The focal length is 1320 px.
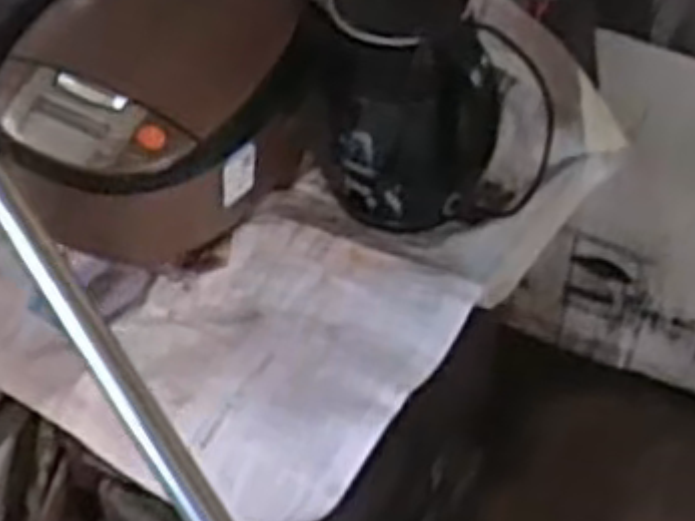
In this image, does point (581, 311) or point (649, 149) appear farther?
point (581, 311)

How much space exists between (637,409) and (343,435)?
0.979m

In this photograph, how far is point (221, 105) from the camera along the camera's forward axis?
4.163 ft

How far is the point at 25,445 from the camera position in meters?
1.805

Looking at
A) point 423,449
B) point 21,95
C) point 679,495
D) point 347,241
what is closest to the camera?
point 21,95

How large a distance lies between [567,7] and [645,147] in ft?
1.009

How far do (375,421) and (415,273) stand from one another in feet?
0.593

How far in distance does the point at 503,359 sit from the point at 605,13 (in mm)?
720

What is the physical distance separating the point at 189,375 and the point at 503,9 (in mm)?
506

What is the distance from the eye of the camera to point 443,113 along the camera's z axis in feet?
4.476

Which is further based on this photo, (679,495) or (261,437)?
(679,495)

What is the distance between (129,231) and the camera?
135.8 cm

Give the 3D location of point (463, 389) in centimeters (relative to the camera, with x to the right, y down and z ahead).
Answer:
(15.2, 17.0, 175.1)

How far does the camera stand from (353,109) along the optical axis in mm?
1376

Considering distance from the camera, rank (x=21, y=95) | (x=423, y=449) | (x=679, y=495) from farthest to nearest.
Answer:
1. (x=679, y=495)
2. (x=423, y=449)
3. (x=21, y=95)

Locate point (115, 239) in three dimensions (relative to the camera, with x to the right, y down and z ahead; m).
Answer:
(-0.239, -0.022, 1.356)

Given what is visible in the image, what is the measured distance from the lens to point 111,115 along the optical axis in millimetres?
1249

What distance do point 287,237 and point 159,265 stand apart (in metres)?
0.137

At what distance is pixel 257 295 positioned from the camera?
53.31 inches

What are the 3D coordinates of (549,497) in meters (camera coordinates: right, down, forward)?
(0.308, 0.362, 2.040)

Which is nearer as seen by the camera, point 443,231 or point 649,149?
point 443,231

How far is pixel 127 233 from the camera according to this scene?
1358 millimetres

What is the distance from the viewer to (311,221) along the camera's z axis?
1424mm
